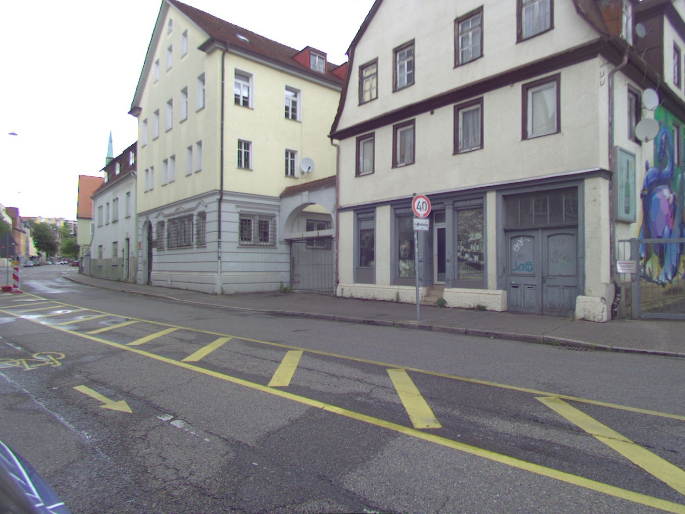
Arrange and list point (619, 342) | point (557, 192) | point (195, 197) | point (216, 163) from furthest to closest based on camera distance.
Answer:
point (195, 197) > point (216, 163) > point (557, 192) > point (619, 342)

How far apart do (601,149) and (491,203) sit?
312cm

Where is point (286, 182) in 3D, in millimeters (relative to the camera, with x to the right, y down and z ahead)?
(-2785, -3577, 21327)

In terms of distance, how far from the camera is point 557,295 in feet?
36.9

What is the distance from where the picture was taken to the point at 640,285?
10.3m

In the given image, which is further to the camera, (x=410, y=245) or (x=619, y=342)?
(x=410, y=245)

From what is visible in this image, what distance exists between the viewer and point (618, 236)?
1076 centimetres

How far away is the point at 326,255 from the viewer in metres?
23.1

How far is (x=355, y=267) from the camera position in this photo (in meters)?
16.9

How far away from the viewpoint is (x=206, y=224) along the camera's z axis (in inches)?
793

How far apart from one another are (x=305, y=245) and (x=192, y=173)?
6.46 m

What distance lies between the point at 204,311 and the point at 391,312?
6221 millimetres

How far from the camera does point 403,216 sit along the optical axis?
50.1 feet

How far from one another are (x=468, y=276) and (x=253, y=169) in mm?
11617

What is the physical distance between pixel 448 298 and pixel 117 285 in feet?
77.0

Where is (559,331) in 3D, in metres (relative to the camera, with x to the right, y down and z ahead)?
(4.66, 1.54, 8.98)

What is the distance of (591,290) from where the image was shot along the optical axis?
408 inches

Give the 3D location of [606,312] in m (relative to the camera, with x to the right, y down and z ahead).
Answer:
(6.30, 1.28, 9.99)

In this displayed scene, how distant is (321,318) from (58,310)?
8875 millimetres

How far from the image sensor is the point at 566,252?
11.1 metres

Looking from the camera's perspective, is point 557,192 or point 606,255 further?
point 557,192

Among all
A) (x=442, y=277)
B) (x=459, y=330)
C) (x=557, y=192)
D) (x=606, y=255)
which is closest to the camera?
(x=459, y=330)

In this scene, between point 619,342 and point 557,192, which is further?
point 557,192
